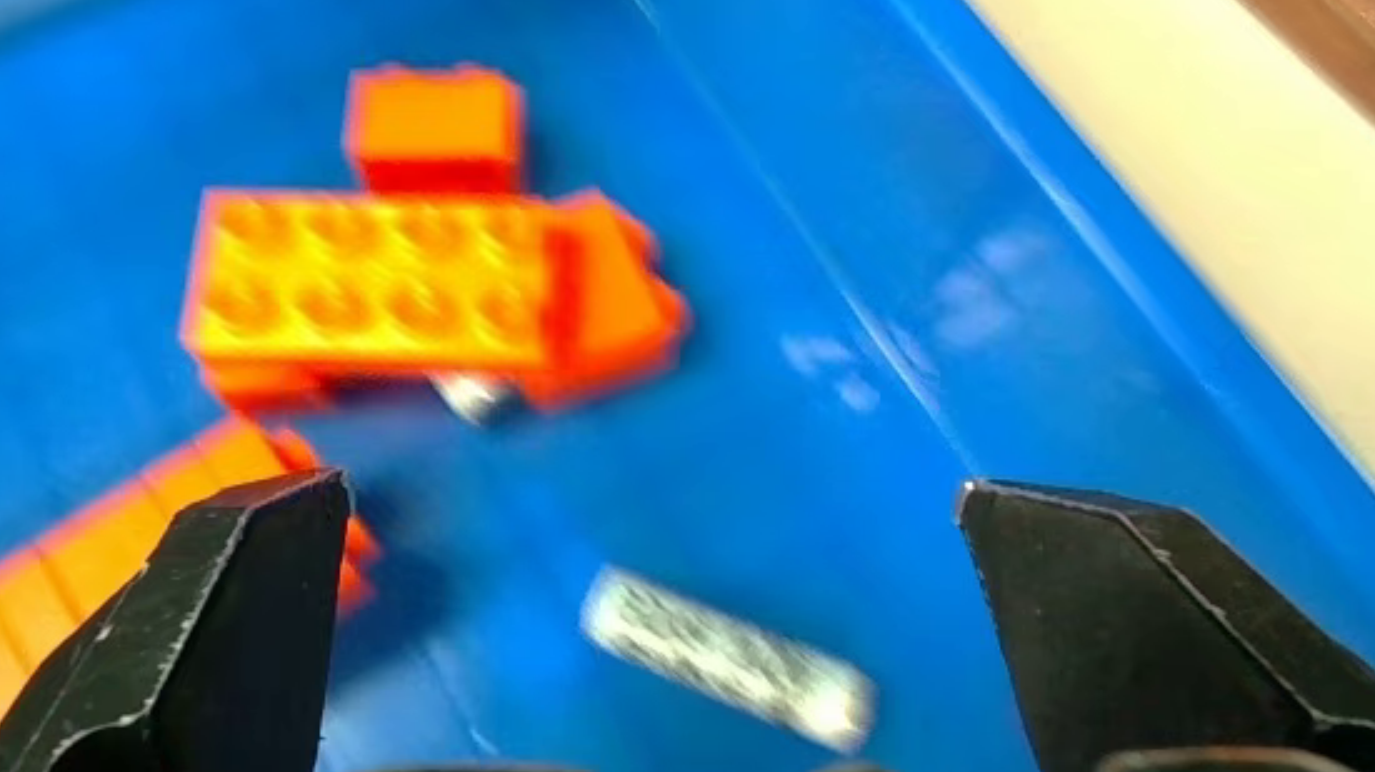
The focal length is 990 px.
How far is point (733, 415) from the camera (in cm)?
18.5
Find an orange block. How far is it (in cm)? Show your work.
Location: (426, 128)
Edges: (346, 129), (521, 129)
Size in pixels = 521 - 346 = 175 px
Real size ≈ 3.3 cm
Depth = focal length × real size / size in pixels = 990 × 3.3 / 175 = 18.7 cm
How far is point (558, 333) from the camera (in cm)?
16.9
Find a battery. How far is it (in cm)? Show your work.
Location: (796, 688)
Edges: (713, 698), (745, 622)
Size in pixels = √((745 - 713)² + (698 - 622)²) = 82 px
Real size ≈ 1.3 cm
Depth = focal length × real size / size in pixels = 990 × 1.3 / 82 = 15.7 cm
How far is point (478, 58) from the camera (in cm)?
21.5
